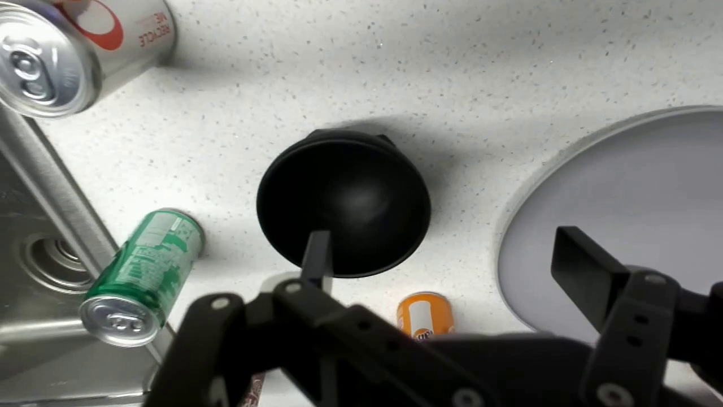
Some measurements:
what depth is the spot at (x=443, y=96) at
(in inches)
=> ~11.9 inches
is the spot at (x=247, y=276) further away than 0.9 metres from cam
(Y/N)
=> N
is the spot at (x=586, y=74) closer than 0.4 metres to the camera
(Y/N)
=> Y
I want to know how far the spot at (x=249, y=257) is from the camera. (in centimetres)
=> ~39.8 centimetres
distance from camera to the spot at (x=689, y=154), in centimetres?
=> ~32.3 centimetres
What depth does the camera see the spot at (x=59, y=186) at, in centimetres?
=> ~35.5 centimetres
